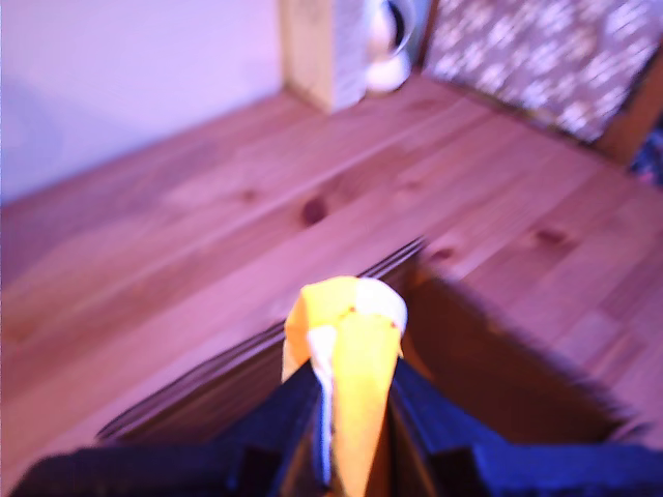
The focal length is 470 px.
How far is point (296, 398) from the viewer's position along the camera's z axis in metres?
0.10

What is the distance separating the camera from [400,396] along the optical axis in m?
0.10

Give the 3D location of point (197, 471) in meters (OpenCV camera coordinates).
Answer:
(-0.016, 0.026, 0.056)

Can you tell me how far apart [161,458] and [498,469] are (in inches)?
1.57

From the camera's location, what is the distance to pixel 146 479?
0.06 m

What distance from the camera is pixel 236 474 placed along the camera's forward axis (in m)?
0.06

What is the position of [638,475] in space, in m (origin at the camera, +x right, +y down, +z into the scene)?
(0.035, 0.026, 0.054)

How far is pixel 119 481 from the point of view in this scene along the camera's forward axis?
56 millimetres

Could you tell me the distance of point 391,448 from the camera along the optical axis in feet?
0.33

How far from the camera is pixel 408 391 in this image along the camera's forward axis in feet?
0.34

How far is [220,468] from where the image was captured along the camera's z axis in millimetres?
56

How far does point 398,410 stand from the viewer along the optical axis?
9.8cm

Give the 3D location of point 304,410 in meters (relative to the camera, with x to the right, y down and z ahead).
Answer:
(-0.006, 0.032, 0.095)
